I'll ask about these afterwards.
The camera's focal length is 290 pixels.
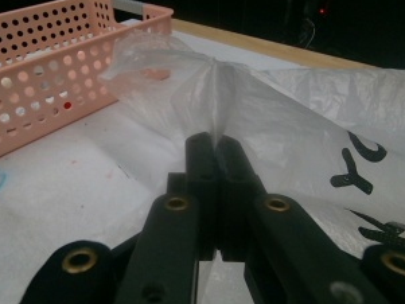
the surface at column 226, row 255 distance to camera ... 8.1 centimeters
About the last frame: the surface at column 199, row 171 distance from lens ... 8.5 centimeters
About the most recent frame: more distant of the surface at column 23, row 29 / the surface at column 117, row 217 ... the surface at column 23, row 29
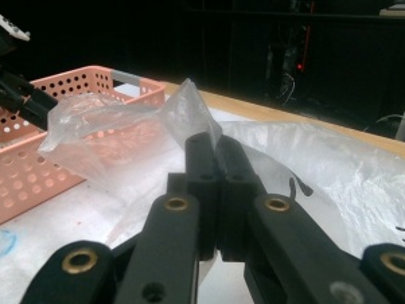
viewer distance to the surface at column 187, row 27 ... 140.1 centimeters
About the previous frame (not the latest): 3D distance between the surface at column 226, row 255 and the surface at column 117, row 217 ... 15.2 centimeters
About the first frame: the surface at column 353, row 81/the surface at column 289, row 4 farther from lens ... the surface at column 289, row 4
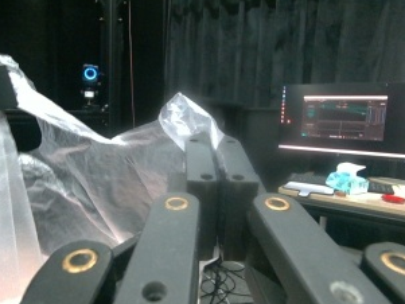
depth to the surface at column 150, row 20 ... 153.2 centimeters
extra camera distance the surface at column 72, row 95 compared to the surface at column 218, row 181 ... 140.0 centimeters
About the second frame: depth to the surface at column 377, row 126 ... 161.3 centimeters
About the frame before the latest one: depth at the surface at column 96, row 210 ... 31.0 centimeters
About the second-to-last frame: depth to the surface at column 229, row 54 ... 167.8 centimeters
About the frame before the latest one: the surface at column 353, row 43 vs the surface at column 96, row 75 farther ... the surface at column 353, row 43
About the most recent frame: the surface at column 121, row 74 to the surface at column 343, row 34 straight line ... 133.5 centimeters
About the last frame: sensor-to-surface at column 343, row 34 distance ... 178.5 centimeters
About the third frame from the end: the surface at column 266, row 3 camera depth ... 151.0 centimeters
